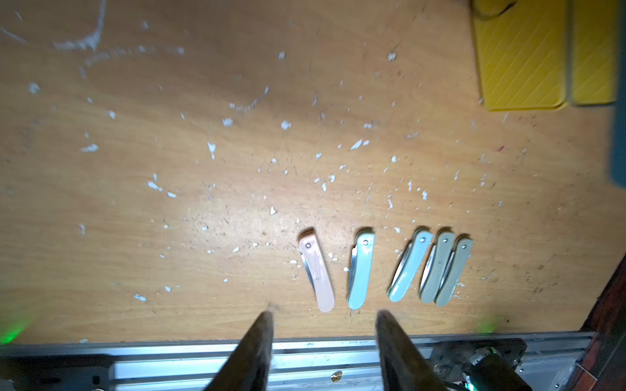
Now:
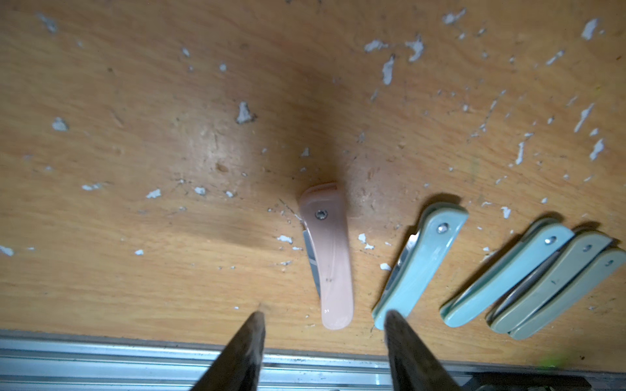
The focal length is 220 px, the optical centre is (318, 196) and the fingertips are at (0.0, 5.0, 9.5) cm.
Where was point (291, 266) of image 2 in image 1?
[297, 276]
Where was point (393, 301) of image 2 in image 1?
[354, 290]
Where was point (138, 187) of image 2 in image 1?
[229, 247]
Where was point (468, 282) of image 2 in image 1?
[394, 272]
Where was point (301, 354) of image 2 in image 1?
[311, 340]
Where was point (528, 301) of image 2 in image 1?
[432, 277]
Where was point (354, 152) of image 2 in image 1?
[318, 216]
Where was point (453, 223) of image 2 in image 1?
[369, 239]
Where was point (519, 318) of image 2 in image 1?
[434, 290]
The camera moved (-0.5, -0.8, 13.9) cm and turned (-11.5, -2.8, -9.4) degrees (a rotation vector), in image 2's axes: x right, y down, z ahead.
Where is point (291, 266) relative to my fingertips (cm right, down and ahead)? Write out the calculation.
Match in image 1: (297, 276)
Lens distortion: small, but non-square pixels can throw off triangulation
Estimated depth ~ 13.0 cm
Right of the camera ~ -1.6 cm
Down from the camera ~ 3.9 cm
From the fingertips = (right, down, depth) - fingertips = (-1.6, 3.9, 13.0) - (0.0, 5.0, 9.5) = (-1.6, -1.1, 3.5) cm
Between the fingers? no
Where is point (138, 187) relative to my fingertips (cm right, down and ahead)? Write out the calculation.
Match in image 1: (229, 247)
Lens distortion: small
Corrected for the turn = (229, 247) rotated by (11.5, 2.8, 9.4) degrees = (240, 188)
Disparity in x = 240 - 138 = 102 px
Pixels from centre = 240 - 318 = -78 px
Depth = (focal length * move right - pixels from centre * move ahead) / disparity = (220 * (-0.5) - (-78) * 13.9) / 102 = (-110 - (-1084.2)) / 102 = 974.2 / 102 = 9.6 cm
Right of the camera = (x - centre x) * depth / focal length = (138 - 318) * 9.6 / 220 = -7.9 cm
Down from the camera = (y - centre y) * depth / focal length = (187 - 196) * 9.6 / 220 = -0.4 cm
From the fingertips = (right, down, depth) - fingertips = (-7.9, -0.4, 9.6) - (0.0, 5.0, 9.5) = (-7.9, -5.4, 0.1) cm
Between the fingers? no
